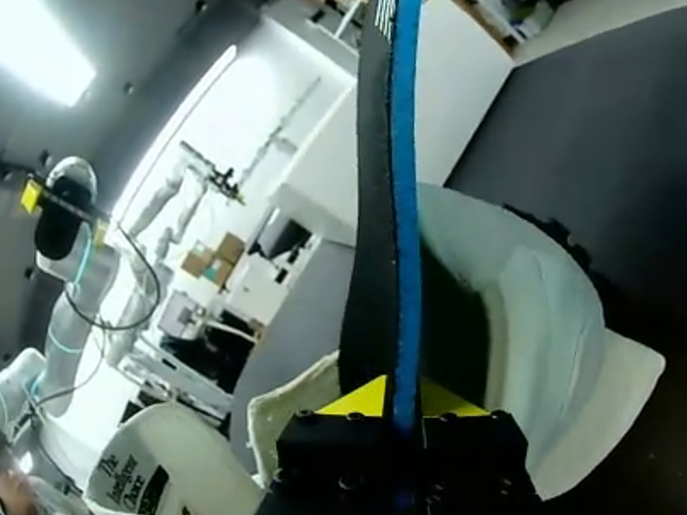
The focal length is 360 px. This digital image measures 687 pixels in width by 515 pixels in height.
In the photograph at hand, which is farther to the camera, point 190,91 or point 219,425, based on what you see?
point 190,91

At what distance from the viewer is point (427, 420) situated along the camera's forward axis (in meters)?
0.083

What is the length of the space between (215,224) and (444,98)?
415.0 cm

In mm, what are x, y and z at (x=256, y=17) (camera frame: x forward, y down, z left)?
(4158, -3291, 1364)

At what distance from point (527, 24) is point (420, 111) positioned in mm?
3084

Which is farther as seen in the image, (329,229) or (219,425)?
(219,425)

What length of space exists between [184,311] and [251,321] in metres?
0.847

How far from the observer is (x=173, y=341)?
3.852 metres

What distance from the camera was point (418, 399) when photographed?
95 mm

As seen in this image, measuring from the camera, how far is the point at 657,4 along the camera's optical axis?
110.7 cm

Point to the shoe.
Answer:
(549, 343)

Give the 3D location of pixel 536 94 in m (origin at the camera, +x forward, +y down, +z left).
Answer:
(0.306, -0.170, -0.192)

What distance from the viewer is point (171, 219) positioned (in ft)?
7.196

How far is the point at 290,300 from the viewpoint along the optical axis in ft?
2.249

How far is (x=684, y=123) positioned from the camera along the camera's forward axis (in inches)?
5.07

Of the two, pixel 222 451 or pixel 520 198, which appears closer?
pixel 222 451

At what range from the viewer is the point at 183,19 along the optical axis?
12.141 ft

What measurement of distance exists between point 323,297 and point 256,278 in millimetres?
3376

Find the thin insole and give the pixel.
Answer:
(391, 103)
